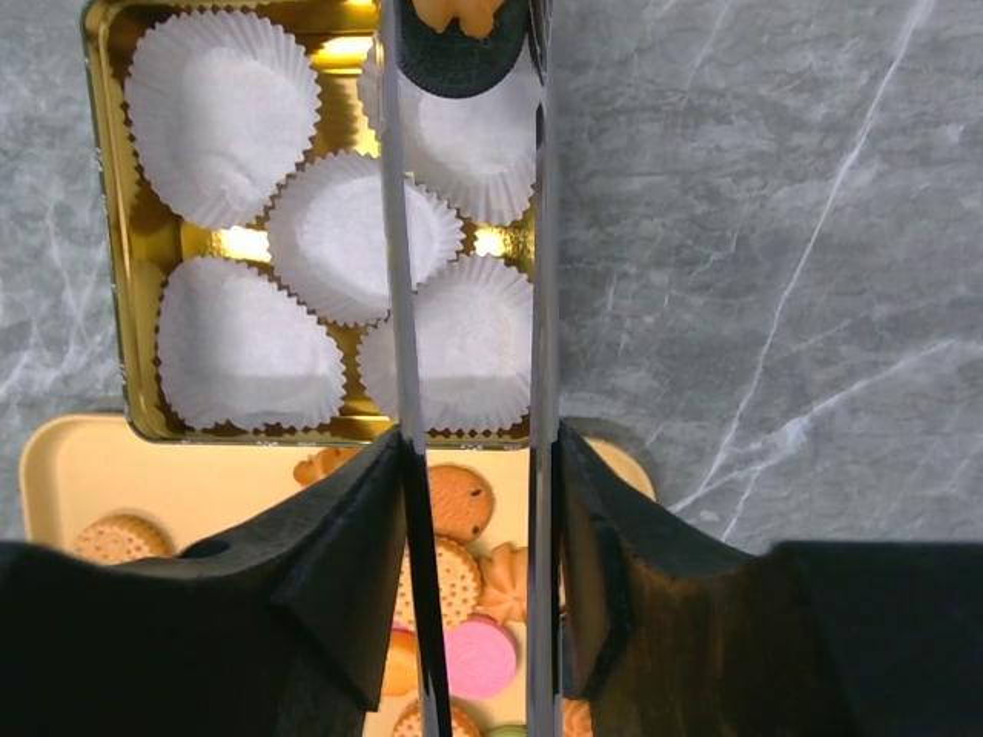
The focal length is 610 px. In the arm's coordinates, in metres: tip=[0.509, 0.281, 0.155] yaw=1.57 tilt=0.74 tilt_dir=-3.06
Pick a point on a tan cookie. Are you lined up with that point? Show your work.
Tan cookie: pixel (463, 498)
Going straight down, the gripper lands at: (513, 368)
Error right in the image ~ -0.023 m
Error up in the image ~ -0.062 m
Image right, in the arm's axes = (cos(yaw), sin(yaw)) = (cos(1.57), sin(1.57)) = (0.001, 1.000)
Image up, in the arm's axes = (-sin(yaw), cos(yaw)) = (-1.000, 0.001)
Move = error right * image right + error up * image up = -0.023 * (0.001, 1.000) + (-0.062) * (-1.000, 0.001) = (0.062, -0.023) m
New position = tip + move = (0.509, 0.281) + (0.062, -0.023) = (0.571, 0.258) m
Distance to move = sqrt(0.062**2 + (-0.023)**2) = 0.066 m
Lined up (within 0.02 m)? 0.066 >= 0.02, so no
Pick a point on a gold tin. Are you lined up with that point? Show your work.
Gold tin: pixel (151, 238)
Going straight down, the gripper lands at: (513, 368)
Error right in the image ~ -0.152 m
Error up in the image ~ 0.056 m
Image right, in the arm's axes = (cos(yaw), sin(yaw)) = (cos(1.57), sin(1.57)) = (0.001, 1.000)
Image up, in the arm's axes = (-sin(yaw), cos(yaw)) = (-1.000, 0.001)
Move = error right * image right + error up * image up = -0.152 * (0.001, 1.000) + 0.056 * (-1.000, 0.001) = (-0.056, -0.152) m
New position = tip + move = (0.509, 0.281) + (-0.056, -0.152) = (0.453, 0.129) m
Distance to move = sqrt((-0.056)**2 + (-0.152)**2) = 0.162 m
Lined up (within 0.02 m)? 0.162 >= 0.02, so no
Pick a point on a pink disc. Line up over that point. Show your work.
Pink disc: pixel (483, 659)
Going straight down, the gripper lands at: (513, 368)
Error right in the image ~ -0.014 m
Error up in the image ~ -0.147 m
Image right, in the arm's axes = (cos(yaw), sin(yaw)) = (cos(1.57), sin(1.57)) = (0.001, 1.000)
Image up, in the arm's axes = (-sin(yaw), cos(yaw)) = (-1.000, 0.001)
Move = error right * image right + error up * image up = -0.014 * (0.001, 1.000) + (-0.147) * (-1.000, 0.001) = (0.147, -0.014) m
New position = tip + move = (0.509, 0.281) + (0.147, -0.014) = (0.656, 0.267) m
Distance to move = sqrt(0.147**2 + (-0.014)**2) = 0.148 m
Lined up already (within 0.02 m)? 0.148 >= 0.02, so no
